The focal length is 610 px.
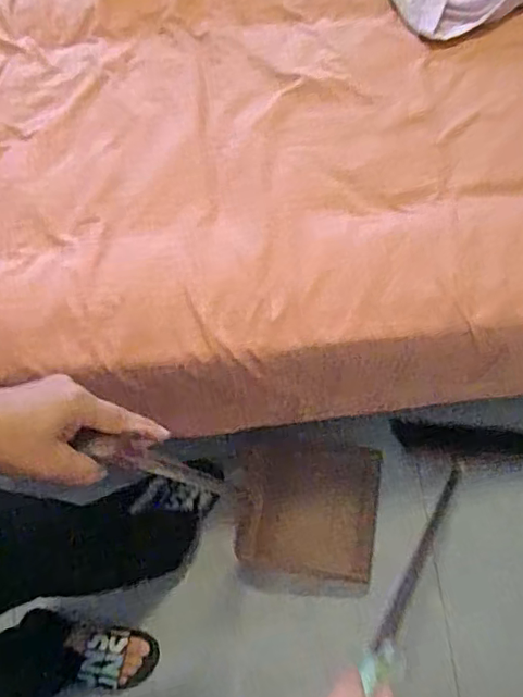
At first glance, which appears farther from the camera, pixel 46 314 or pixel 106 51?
pixel 106 51

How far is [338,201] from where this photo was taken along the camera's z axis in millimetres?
836

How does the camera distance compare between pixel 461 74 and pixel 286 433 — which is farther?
pixel 286 433

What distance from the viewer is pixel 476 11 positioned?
0.911m

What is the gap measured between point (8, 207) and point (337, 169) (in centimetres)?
44.2

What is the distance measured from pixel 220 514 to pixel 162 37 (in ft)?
2.662

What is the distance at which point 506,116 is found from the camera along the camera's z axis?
0.883m

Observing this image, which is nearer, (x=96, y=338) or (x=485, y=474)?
(x=96, y=338)

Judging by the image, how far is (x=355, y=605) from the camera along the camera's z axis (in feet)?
3.733

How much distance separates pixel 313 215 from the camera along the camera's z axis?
2.729 ft

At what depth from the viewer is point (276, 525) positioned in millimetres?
1156

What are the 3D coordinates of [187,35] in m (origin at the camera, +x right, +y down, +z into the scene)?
(-0.108, -0.462, 0.936)

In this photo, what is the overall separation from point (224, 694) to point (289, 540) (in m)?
0.310

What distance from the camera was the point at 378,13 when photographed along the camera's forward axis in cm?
93.7

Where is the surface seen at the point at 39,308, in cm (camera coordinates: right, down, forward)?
(-27.5, -4.8, 78.6)

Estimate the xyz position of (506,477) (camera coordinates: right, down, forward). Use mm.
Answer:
(498, 266, 1215)

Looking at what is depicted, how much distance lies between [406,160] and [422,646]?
848 mm

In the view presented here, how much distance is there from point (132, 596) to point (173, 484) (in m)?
0.213

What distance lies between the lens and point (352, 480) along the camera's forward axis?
3.741 feet

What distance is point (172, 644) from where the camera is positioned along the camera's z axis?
1165mm

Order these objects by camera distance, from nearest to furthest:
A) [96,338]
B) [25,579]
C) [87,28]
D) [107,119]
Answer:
[96,338] → [107,119] → [87,28] → [25,579]

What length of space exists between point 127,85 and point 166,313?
35.5 cm

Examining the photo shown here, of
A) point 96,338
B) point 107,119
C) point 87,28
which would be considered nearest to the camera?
point 96,338
